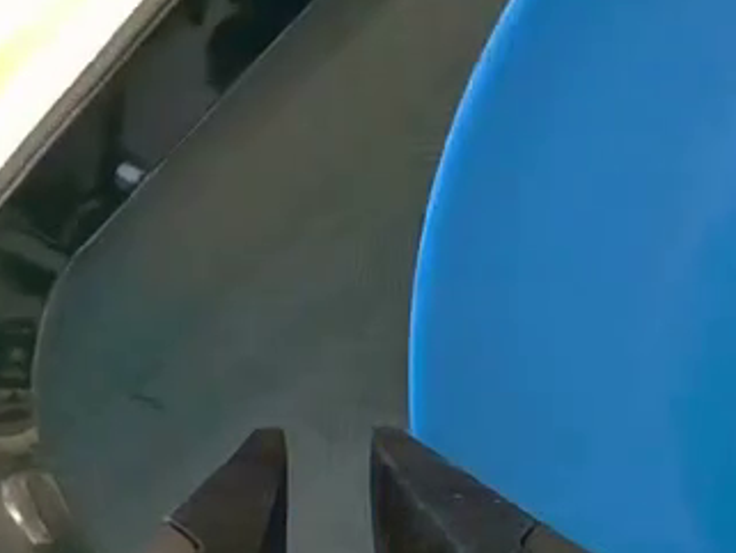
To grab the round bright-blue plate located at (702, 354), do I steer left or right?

Right

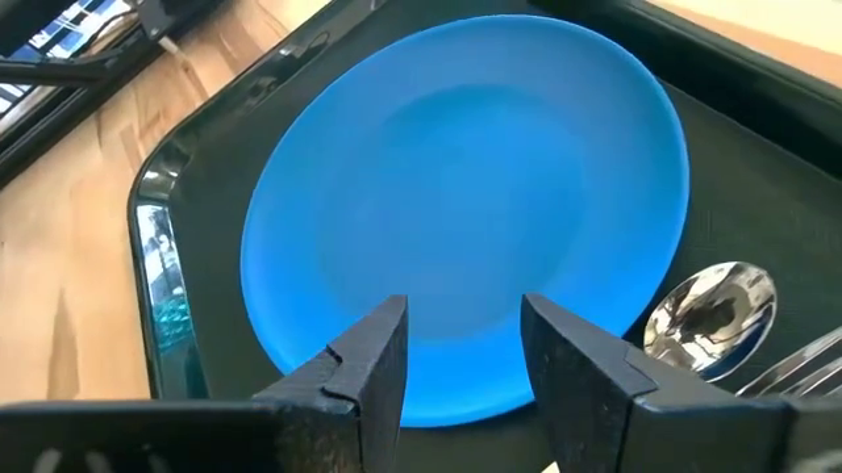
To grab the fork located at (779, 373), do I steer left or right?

Right

